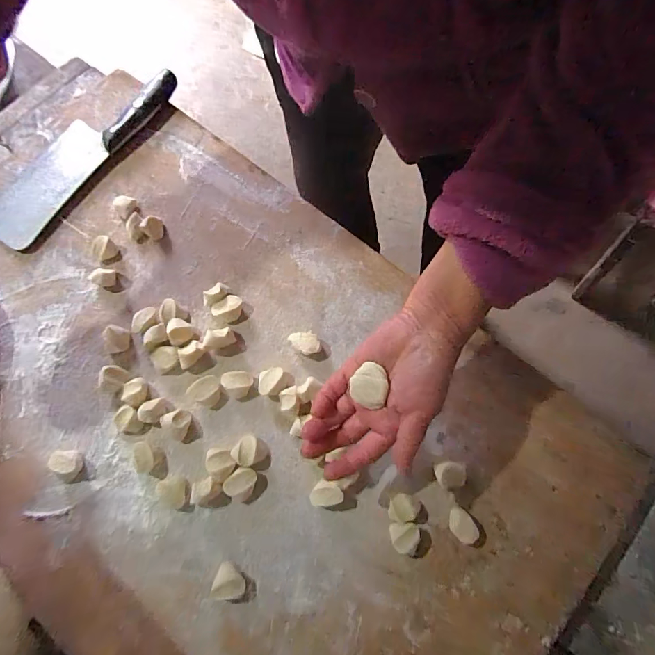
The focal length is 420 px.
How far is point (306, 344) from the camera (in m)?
0.434
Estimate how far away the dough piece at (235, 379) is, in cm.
42.8
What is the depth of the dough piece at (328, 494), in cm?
40.1
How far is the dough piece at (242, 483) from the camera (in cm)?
40.4
